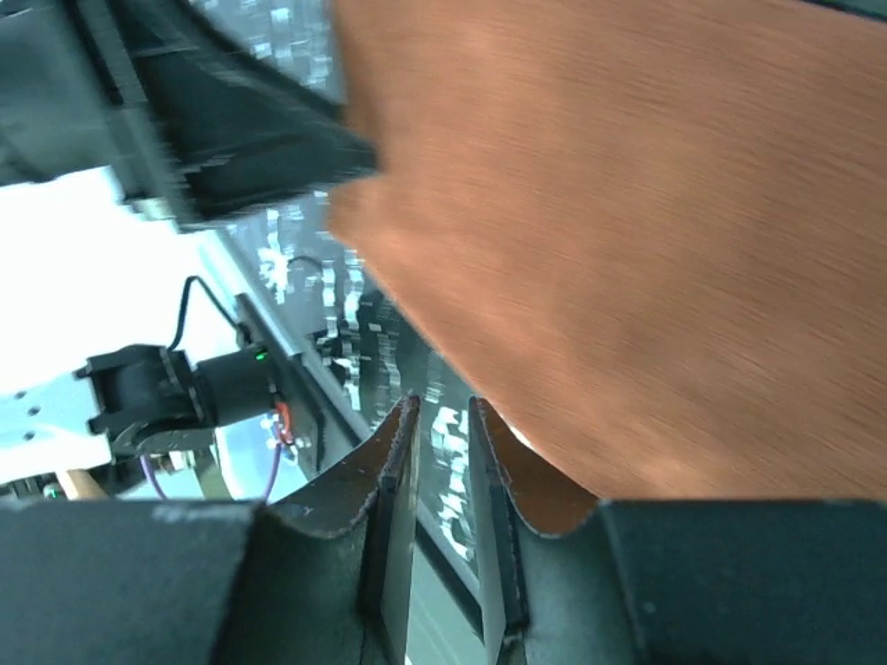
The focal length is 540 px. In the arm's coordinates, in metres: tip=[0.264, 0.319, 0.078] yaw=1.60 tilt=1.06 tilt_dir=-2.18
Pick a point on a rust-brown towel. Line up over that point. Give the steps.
Rust-brown towel: at (624, 214)
Going straight down, the gripper lands at: (572, 368)
Gap right in the image ≈ 0.014 m
Gap up in the image ≈ 0.050 m
Image right, in the arm's axes = (cos(yaw), sin(yaw)) = (cos(1.60), sin(1.60)) = (-0.029, 1.000)
Image up, in the arm's axes = (-sin(yaw), cos(yaw)) = (-1.000, -0.029)
Move = gap right × image right + gap up × image up = 0.014 × (-0.029, 1.000) + 0.050 × (-1.000, -0.029) = (-0.050, 0.013) m
New position = tip + move = (0.264, 0.319) + (-0.050, 0.013) = (0.214, 0.332) m
Length of the move = √((-0.050)² + 0.013²) = 0.052 m
Lined up already (within 0.02 m)? 0.052 ≥ 0.02, so no
